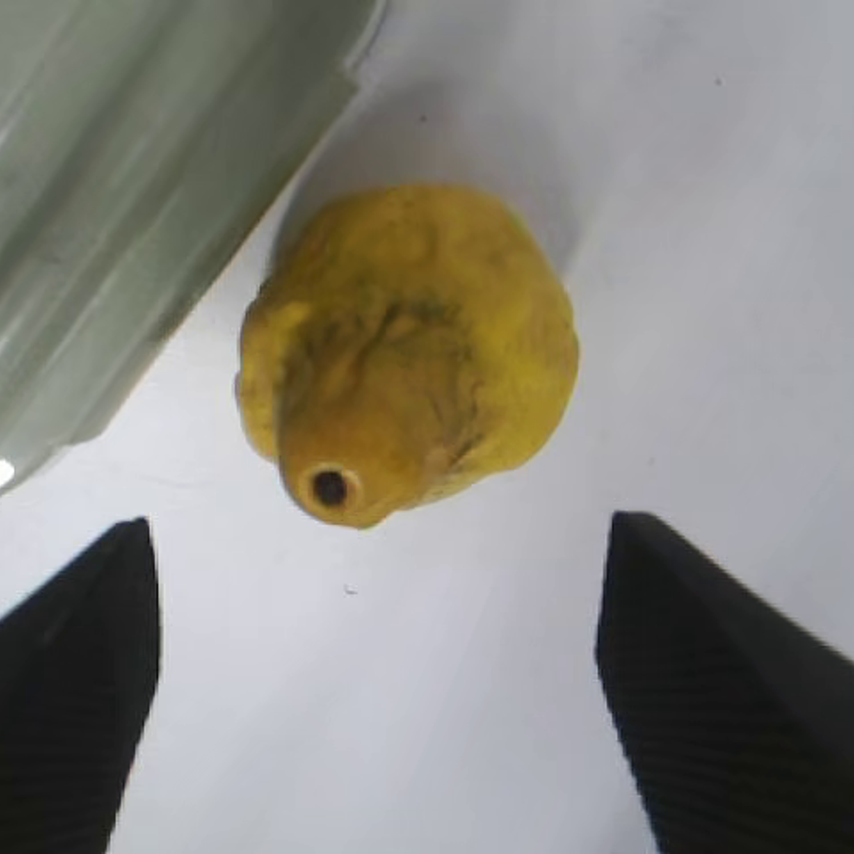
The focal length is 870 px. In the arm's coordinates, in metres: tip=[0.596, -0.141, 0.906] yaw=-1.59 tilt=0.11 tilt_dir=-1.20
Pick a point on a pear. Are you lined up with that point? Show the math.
Pear: pixel (415, 356)
Going straight down, the gripper lands at: (369, 520)
Gap right in the image ≈ 0.010 m
Gap up in the image ≈ 0.020 m
Image right, in the arm's axes = (cos(yaw), sin(yaw)) = (cos(-1.59), sin(-1.59)) = (-0.019, -1.000)
Image up, in the arm's axes = (-sin(yaw), cos(yaw)) = (1.000, -0.019)
Move = gap right × image right + gap up × image up = 0.010 × (-0.019, -1.000) + 0.020 × (1.000, -0.019) = (0.020, -0.010) m
Target = tip + move = (0.596, -0.141) + (0.020, -0.010) = (0.616, -0.151) m
Length of the move = √(0.020² + (-0.010)²) = 0.022 m
Lined up (within 0.02 m)? 0.022 ≥ 0.02, so no
